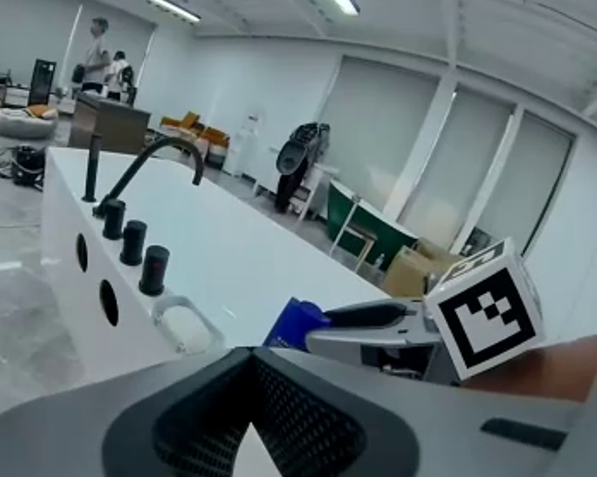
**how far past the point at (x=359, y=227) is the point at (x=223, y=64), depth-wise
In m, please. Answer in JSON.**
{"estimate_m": 1.8}

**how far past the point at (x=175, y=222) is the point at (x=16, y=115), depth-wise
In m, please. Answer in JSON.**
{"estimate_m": 1.0}

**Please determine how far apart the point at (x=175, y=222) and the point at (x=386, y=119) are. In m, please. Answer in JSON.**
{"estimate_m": 3.6}

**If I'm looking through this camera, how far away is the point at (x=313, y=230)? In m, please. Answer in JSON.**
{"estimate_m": 3.4}

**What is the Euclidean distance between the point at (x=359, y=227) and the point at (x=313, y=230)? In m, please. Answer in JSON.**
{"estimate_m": 0.9}

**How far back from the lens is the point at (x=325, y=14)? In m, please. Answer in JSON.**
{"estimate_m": 3.0}

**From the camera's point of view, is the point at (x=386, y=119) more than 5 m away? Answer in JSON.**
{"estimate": false}

